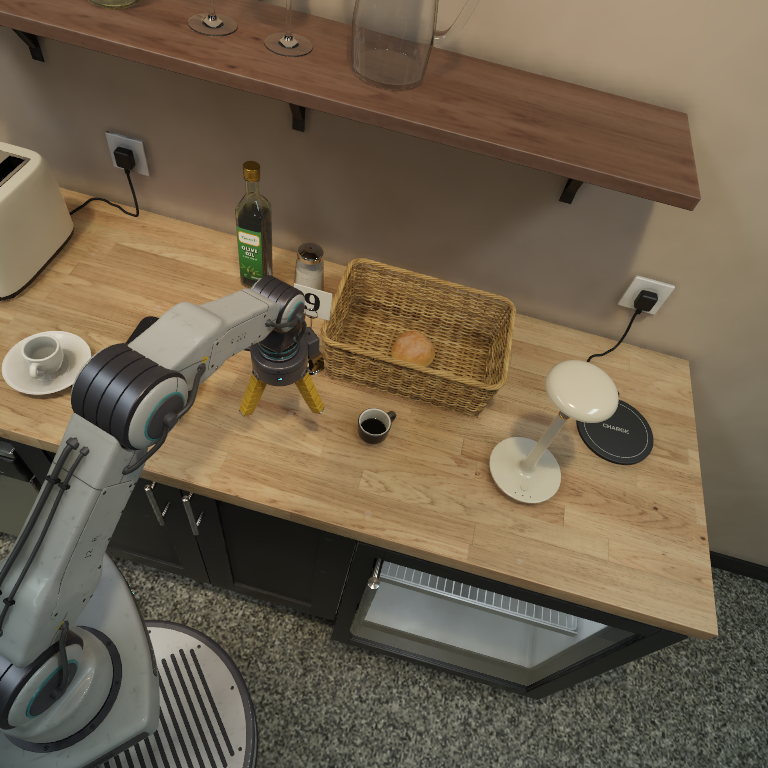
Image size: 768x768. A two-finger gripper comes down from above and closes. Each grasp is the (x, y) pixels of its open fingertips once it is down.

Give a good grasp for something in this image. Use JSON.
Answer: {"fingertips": [[350, 430], [392, 441]]}

